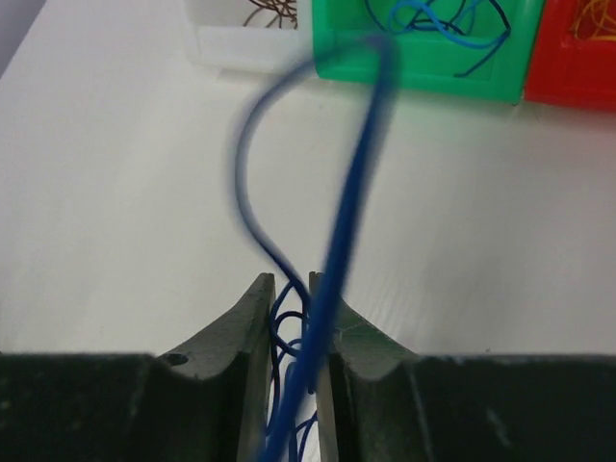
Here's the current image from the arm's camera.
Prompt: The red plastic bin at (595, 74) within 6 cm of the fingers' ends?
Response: no

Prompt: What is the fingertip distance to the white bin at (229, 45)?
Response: Distance is 21.6 cm.

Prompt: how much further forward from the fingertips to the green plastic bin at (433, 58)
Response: Still 12.7 cm.

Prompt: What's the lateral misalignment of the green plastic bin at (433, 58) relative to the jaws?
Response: Approximately 7.5 cm right.

